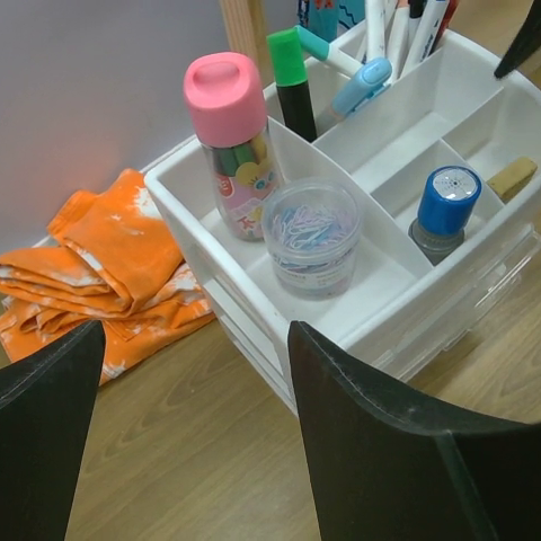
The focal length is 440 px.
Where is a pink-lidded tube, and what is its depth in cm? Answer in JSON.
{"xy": [222, 81], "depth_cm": 22.9}
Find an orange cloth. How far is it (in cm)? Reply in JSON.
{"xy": [116, 269], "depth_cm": 50.6}
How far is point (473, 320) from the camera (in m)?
0.449
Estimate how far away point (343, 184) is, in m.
0.285
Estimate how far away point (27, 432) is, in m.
0.088
